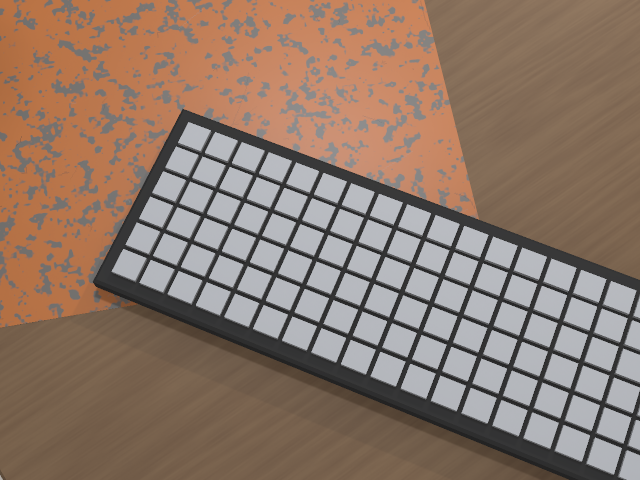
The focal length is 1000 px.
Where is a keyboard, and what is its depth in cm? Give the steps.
Pixel: (388, 298)
Edge pixels: (360, 394), (436, 204)
Apparent size = √((436 − 360)² + (394 − 204)²) = 205 px
True size ≈ 13.0 cm
Depth = focal length × true size ÷ apparent size = 1000 × 13.0 ÷ 205 = 63.4 cm
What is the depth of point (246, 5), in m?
0.704
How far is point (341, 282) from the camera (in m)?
0.614
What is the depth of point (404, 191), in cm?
65.3
